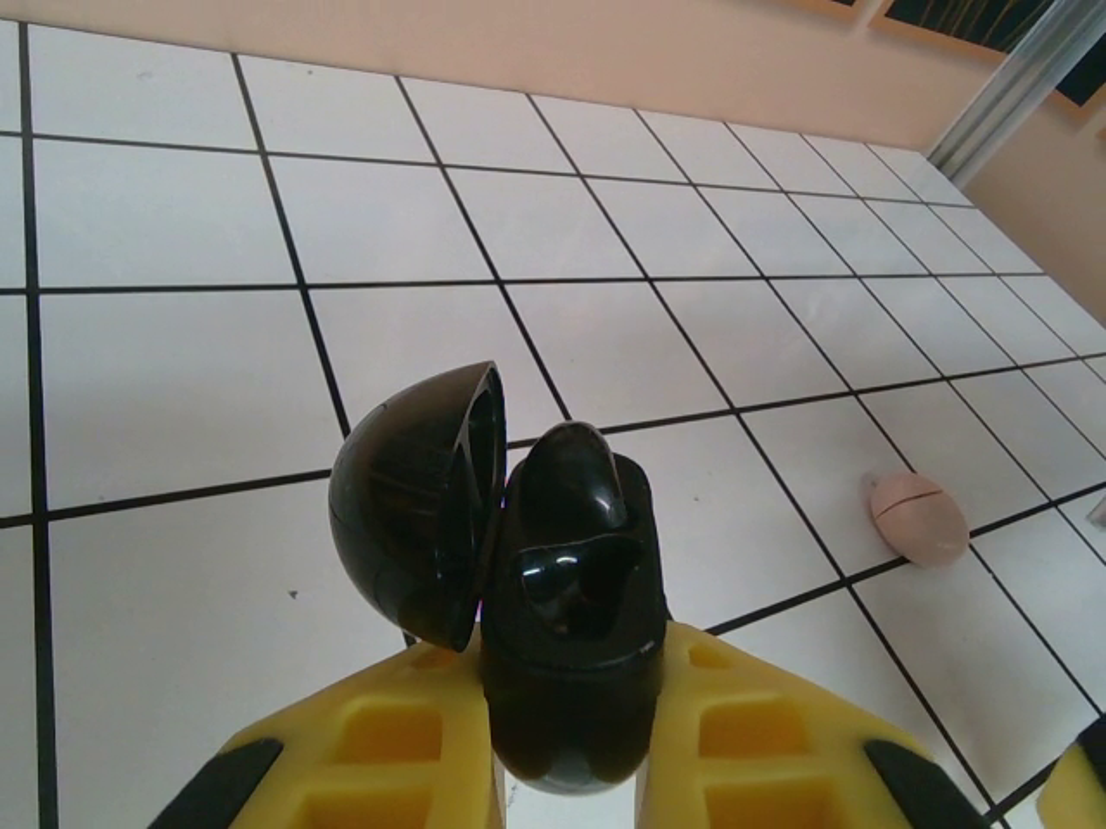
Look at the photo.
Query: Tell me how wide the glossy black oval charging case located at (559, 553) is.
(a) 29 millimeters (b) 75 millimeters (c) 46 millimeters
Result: c
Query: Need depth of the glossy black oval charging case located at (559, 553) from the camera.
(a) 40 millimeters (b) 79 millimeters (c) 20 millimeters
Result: b
